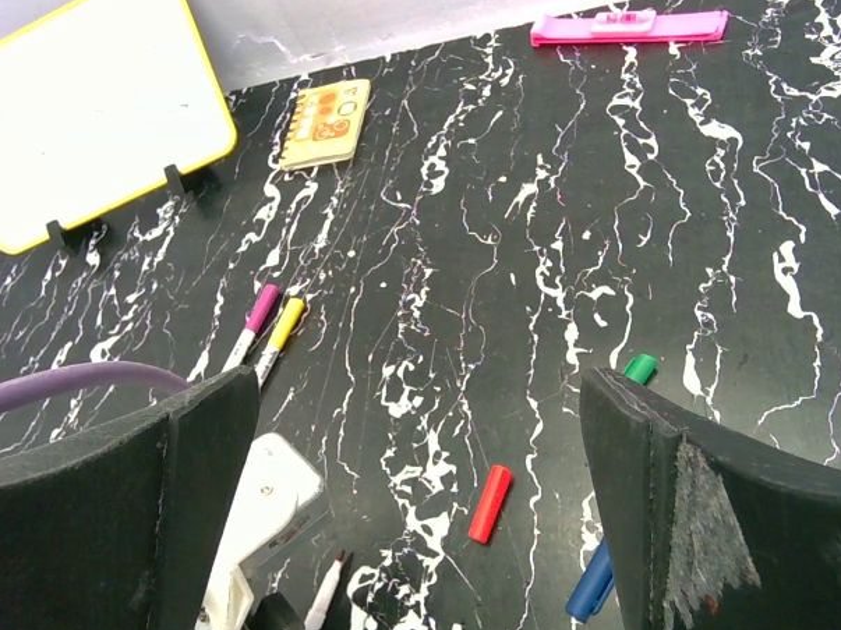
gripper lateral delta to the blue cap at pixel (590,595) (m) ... right: 0.08
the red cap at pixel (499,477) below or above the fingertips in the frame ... below
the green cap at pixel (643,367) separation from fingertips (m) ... 0.20
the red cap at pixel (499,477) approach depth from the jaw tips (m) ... 0.04
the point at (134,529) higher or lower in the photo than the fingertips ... lower
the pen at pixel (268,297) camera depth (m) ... 0.45
